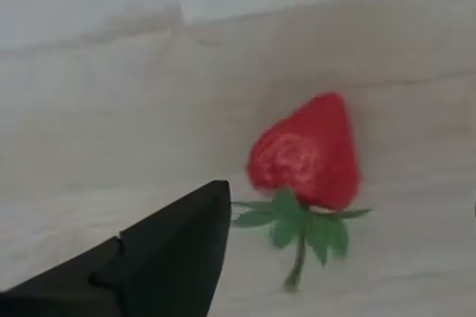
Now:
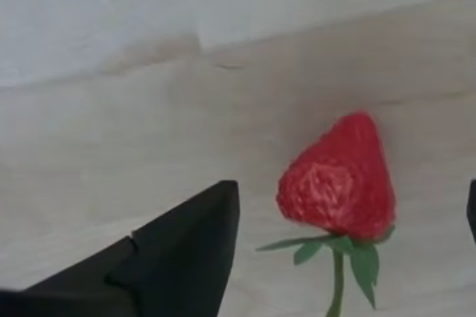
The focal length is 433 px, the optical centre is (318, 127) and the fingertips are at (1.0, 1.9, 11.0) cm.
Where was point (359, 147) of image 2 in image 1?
[329, 125]
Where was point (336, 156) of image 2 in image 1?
[306, 131]
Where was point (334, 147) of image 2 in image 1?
[304, 123]
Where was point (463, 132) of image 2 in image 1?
[429, 117]
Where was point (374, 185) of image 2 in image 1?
[341, 158]
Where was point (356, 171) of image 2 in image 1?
[324, 145]
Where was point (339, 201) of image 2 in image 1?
[304, 168]
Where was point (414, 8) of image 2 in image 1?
out of view
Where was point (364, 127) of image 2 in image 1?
[335, 107]
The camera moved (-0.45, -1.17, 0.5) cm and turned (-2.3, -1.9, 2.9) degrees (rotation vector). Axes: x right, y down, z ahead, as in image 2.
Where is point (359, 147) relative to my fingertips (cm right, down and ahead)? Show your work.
Match in image 1: (329, 125)
Lens distortion: small
Without the rotation = (329, 125) rotated by (2.3, 1.9, -2.9) degrees = (343, 107)
Shift in y = 107 - 147 = -40 px
Pixels from centre = 107 - 127 = -20 px
Depth = (focal length · move down - pixels from centre · move ahead) / shift = (433 · (-1.17) - (-20) · 0.5) / (-40) = (-506.61 - (-10)) / (-40) = -496.61 / (-40) = 12.4 cm
Right of the camera = (x - centre x) · depth / focal length = (359 - 318) · 12.4 / 433 = 1.2 cm
Down from the camera = (y - centre y) · depth / focal length = (147 - 127) · 12.4 / 433 = 0.6 cm
From the fingertips = (right, down, depth) - fingertips = (1.2, 0.6, 12.4) - (1.0, 1.9, 11.0) = (0.2, -1.3, 1.4) cm
Is that point where the fingertips would close? no
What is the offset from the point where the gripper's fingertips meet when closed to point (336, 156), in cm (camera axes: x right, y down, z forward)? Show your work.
Match in image 1: (306, 131)
Lens distortion: small
Without the rotation = (306, 131) rotated by (2.3, 1.9, -2.9) degrees = (320, 114)
Shift in y = 114 - 156 = -42 px
Pixels from centre = 114 - 127 = -13 px
Depth = (focal length · move down - pixels from centre · move ahead) / shift = (433 · (-1.17) - (-13) · 0.5) / (-42) = (-506.61 - (-6.5)) / (-42) = -500.11 / (-42) = 11.9 cm
Right of the camera = (x - centre x) · depth / focal length = (336 - 318) · 11.9 / 433 = 0.5 cm
Down from the camera = (y - centre y) · depth / focal length = (156 - 127) · 11.9 / 433 = 0.8 cm
From the fingertips = (right, down, depth) - fingertips = (0.5, 0.8, 11.9) - (1.0, 1.9, 11.0) = (-0.5, -1.1, 0.9) cm
Is that point where the fingertips would close? maybe
